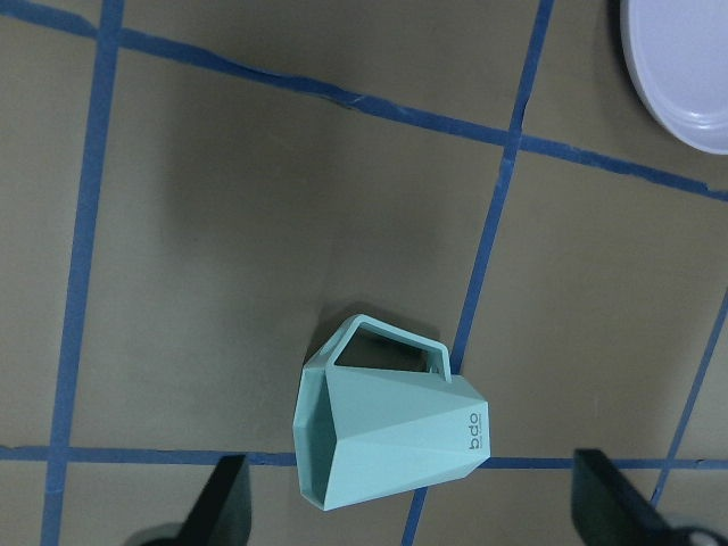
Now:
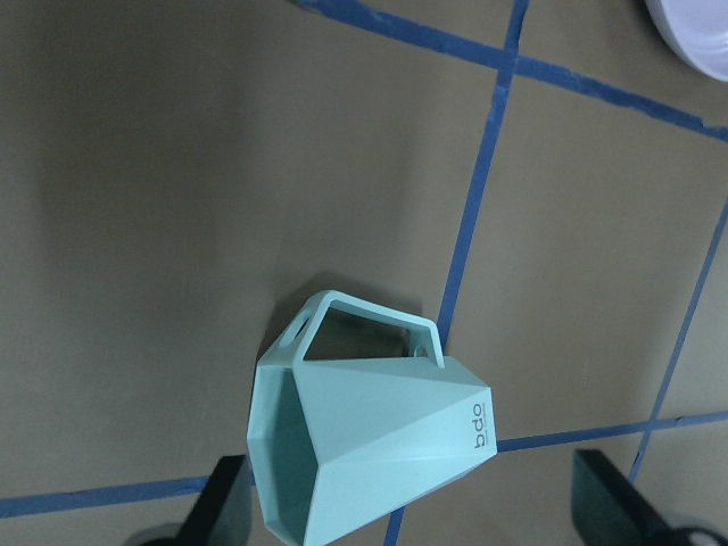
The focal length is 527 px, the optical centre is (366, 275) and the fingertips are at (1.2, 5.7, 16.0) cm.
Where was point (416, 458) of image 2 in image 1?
[417, 448]
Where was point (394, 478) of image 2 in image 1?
[398, 461]
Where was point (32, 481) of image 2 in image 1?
[137, 438]
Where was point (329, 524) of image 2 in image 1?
[344, 490]
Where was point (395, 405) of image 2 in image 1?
[402, 405]
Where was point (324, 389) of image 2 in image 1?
[347, 387]
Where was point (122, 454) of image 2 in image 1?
[201, 427]
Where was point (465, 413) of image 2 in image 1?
[462, 419]
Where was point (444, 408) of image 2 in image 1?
[444, 413]
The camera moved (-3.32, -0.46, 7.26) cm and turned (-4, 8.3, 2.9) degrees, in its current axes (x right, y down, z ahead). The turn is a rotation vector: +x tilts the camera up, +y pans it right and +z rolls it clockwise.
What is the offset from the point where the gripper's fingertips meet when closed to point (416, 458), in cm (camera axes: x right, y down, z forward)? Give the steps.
Match in image 1: (417, 448)
Lens distortion: small
Corrected for the turn = (417, 448) rotated by (4, -8.3, -2.9) degrees = (348, 407)
Disparity in x = 348 - 416 = -68 px
Pixels from centre = 348 - 366 = -18 px
Depth = (focal length * move right - pixels from centre * move ahead) / disparity = (527 * (-3.32) - (-18) * 7.26) / (-68) = (-1749.64 - (-130.68)) / (-68) = -1618.96 / (-68) = 23.8 cm
Right of the camera = (x - centre x) * depth / focal length = (416 - 366) * 23.8 / 527 = 2.3 cm
Down from the camera = (y - centre y) * depth / focal length = (458 - 275) * 23.8 / 527 = 8.3 cm
Offset = (right, down, depth) - fingertips = (2.3, 8.3, 23.8) - (1.2, 5.7, 16.0) = (1.1, 2.6, 7.8) cm
Between the fingers? no
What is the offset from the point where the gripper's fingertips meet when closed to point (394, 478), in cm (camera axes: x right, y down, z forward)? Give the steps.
Match in image 1: (398, 461)
Lens distortion: small
Corrected for the turn = (398, 461) rotated by (4, -8.3, -2.9) degrees = (330, 421)
Disparity in x = 330 - 394 = -64 px
Pixels from centre = 330 - 366 = -36 px
Depth = (focal length * move right - pixels from centre * move ahead) / disparity = (527 * (-3.32) - (-36) * 7.26) / (-64) = (-1749.64 - (-261.36)) / (-64) = -1488.28 / (-64) = 23.3 cm
Right of the camera = (x - centre x) * depth / focal length = (394 - 366) * 23.3 / 527 = 1.2 cm
Down from the camera = (y - centre y) * depth / focal length = (478 - 275) * 23.3 / 527 = 9.0 cm
Offset = (right, down, depth) - fingertips = (1.2, 9.0, 23.3) - (1.2, 5.7, 16.0) = (0.0, 3.3, 7.3) cm
Between the fingers? no
